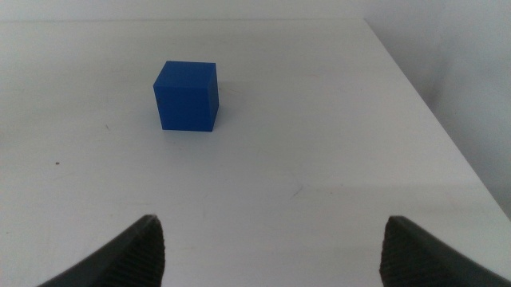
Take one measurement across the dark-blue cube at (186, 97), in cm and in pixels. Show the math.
Actual size ≈ 7.0 cm
Edge pixels: (186, 61), (186, 130)
Size in the image = 130 − 61 = 69 px
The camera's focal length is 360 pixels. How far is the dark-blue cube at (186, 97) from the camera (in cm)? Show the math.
Distance = focal length × actual size ÷ size in the image = 360 × 7.0 ÷ 69 = 36.5 cm
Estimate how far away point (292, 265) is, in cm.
25.0
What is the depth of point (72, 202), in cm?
29.6
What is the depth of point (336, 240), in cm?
26.5
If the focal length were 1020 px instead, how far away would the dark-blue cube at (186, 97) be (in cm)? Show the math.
Distance = focal length × actual size ÷ size in the image = 1020 × 7.0 ÷ 69 = 103.5 cm
